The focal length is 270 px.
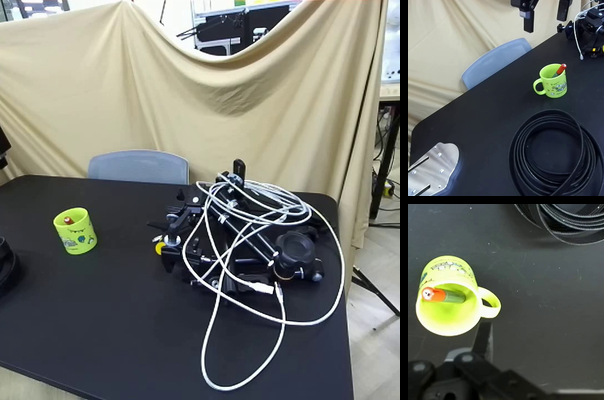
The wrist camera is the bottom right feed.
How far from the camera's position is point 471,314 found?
39.6cm

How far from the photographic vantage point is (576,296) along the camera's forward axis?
20.45 inches

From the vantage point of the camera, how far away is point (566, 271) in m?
0.486

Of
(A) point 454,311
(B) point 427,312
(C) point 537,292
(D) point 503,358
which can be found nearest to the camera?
(B) point 427,312

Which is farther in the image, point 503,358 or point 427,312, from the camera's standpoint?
point 503,358

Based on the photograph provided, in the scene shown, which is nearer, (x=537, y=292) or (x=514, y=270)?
(x=514, y=270)

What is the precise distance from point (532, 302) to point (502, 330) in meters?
0.081

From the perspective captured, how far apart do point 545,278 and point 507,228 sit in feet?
0.384

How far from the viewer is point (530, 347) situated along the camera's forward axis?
1.835 feet

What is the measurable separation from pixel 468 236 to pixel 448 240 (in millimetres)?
30

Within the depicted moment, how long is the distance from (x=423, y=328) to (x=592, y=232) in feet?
1.070

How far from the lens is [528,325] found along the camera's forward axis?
52.9 cm

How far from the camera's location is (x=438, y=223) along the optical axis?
39.9cm

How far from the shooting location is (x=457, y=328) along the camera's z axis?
390 mm

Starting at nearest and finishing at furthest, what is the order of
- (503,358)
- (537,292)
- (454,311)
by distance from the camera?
(454,311), (537,292), (503,358)

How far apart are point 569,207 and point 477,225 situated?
151mm

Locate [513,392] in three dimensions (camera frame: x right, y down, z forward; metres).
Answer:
(0.002, 0.029, 0.087)

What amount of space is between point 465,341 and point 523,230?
0.765ft

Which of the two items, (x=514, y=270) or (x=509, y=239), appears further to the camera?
(x=514, y=270)

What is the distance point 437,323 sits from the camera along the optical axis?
0.390 m

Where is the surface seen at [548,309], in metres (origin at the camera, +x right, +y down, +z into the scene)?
(0.083, 0.014, 0.520)

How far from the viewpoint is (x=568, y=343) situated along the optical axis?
57.6 centimetres

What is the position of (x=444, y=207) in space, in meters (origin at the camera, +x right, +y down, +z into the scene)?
(-0.088, -0.136, 0.391)
